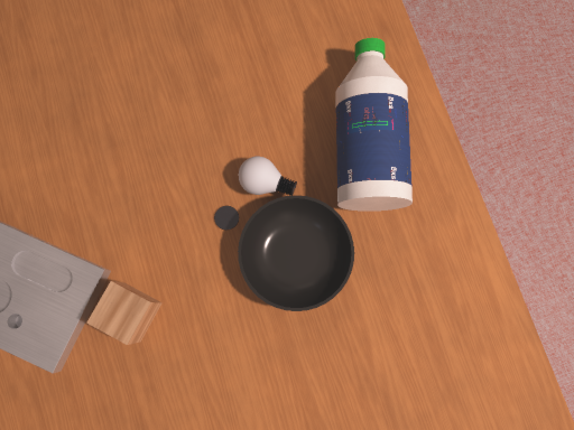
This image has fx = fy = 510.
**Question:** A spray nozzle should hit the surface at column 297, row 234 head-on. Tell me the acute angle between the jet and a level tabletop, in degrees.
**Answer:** 90

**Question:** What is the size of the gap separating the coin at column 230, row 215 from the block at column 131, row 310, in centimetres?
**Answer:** 9.2

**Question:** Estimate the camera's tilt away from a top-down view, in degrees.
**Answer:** 10

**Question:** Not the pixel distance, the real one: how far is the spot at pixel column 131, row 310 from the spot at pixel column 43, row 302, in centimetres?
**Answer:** 9.4

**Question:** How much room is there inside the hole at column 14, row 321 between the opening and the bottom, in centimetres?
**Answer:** 1.5

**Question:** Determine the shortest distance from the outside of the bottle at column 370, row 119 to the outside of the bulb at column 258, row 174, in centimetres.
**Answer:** 3.9

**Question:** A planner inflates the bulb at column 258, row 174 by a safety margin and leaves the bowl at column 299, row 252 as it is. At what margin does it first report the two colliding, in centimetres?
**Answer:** 0.4

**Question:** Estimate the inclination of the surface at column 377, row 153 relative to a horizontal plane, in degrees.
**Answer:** 4

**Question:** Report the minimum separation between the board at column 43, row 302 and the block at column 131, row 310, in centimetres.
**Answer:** 1.6

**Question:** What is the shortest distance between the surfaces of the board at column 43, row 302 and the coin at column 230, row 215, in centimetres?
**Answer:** 11.3

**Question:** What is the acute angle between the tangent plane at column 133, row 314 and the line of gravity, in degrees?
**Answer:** 90

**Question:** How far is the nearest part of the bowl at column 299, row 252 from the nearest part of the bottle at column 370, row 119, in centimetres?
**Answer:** 0.5

